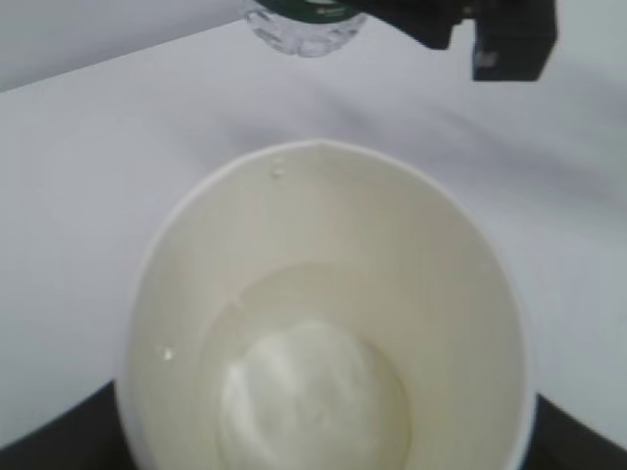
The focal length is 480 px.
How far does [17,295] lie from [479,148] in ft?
0.882

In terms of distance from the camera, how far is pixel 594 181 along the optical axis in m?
0.296

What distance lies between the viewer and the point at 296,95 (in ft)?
1.130

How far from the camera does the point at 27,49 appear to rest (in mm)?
369

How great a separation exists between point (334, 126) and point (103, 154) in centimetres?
14.3

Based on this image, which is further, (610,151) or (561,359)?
(610,151)

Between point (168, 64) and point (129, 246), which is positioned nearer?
point (129, 246)

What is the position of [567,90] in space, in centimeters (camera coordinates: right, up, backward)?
(19.6, 10.3, -37.9)

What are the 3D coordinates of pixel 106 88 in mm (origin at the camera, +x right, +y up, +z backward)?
(-142, 90, -328)

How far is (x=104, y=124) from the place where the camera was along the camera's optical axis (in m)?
0.298

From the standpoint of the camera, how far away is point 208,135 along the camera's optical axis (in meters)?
0.301

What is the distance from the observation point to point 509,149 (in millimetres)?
315

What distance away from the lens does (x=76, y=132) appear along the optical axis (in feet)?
0.950

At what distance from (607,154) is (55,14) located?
0.409 metres

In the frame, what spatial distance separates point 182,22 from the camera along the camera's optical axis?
0.415 meters

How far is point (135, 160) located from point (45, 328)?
0.375ft
